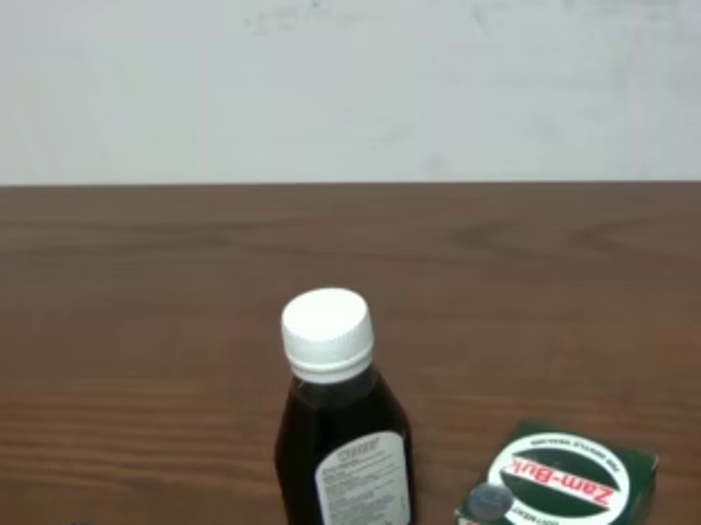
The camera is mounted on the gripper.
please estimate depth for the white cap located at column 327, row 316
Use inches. I'd estimate 9.8in.
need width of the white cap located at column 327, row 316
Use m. About 0.029m across.
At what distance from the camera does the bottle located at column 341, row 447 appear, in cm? I'd estimate 25.8cm.
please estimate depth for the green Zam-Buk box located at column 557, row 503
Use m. About 0.282m.
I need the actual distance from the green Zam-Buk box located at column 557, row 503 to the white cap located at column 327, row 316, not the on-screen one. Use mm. Roughly 116mm.
